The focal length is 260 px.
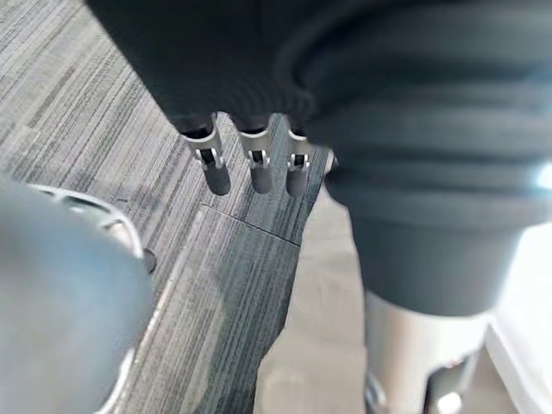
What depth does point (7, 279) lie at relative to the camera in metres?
0.13

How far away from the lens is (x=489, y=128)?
4.8cm

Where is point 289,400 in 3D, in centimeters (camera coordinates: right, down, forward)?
(0.8, 23.1, 32.5)

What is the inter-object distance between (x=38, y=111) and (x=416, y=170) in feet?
2.18

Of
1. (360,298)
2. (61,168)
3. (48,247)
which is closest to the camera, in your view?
(48,247)

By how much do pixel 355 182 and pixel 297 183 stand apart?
0.409ft

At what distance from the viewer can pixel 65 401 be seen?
149mm

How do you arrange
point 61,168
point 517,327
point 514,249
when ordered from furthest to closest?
point 61,168
point 517,327
point 514,249

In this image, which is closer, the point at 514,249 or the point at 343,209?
the point at 514,249

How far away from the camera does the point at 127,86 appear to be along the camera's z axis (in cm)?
55.3

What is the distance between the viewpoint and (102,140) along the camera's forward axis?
1.689 feet

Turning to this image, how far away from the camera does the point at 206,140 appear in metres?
0.13

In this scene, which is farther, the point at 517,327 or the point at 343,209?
the point at 343,209

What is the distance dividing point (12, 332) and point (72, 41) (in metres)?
0.64

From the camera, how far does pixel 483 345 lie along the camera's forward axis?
0.22 metres

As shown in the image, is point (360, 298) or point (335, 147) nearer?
point (335, 147)

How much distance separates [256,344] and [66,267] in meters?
0.50

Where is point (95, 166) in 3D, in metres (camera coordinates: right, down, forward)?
(-0.361, -0.093, 0.502)

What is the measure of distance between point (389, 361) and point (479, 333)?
2.4 centimetres

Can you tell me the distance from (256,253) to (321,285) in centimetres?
27.6

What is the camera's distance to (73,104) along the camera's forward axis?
50.5cm

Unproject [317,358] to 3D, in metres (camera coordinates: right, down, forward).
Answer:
(0.043, 0.178, 0.325)

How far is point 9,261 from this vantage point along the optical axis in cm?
13.6
